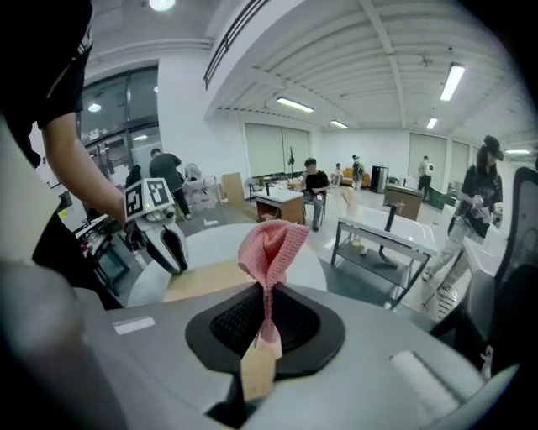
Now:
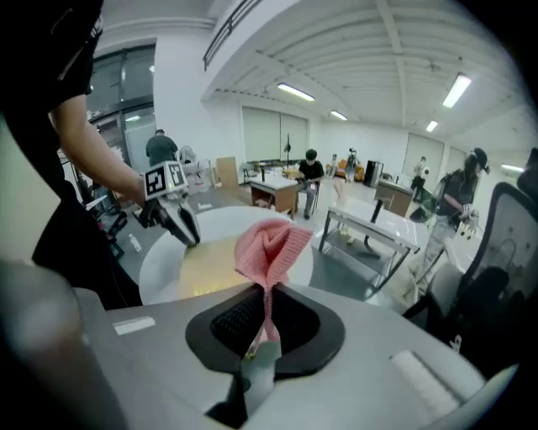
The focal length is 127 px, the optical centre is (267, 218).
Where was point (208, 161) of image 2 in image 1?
[214, 178]
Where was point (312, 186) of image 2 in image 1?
[318, 197]
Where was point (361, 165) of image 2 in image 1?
[365, 172]
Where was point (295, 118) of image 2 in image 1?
[296, 131]
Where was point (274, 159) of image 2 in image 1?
[278, 172]
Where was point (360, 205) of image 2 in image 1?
[371, 213]
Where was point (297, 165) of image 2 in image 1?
[301, 176]
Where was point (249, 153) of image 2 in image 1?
[253, 168]
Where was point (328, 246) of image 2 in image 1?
[340, 259]
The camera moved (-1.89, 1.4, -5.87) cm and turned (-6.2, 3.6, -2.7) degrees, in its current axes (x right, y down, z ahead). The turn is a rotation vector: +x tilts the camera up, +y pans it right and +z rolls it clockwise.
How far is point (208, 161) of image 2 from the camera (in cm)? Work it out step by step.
Same point in image 1: (214, 178)
Lens distortion: too large to triangulate
Depth ≈ 306.4 cm
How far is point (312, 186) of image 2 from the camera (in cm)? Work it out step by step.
Same point in image 1: (318, 197)
Lens distortion: small
Without the rotation = (318, 197) rotated by (6.2, -3.6, 2.7) degrees = (311, 186)
Disparity in x = 311 − 312 = -1 px, too small to triangulate
Depth ≈ 225.2 cm
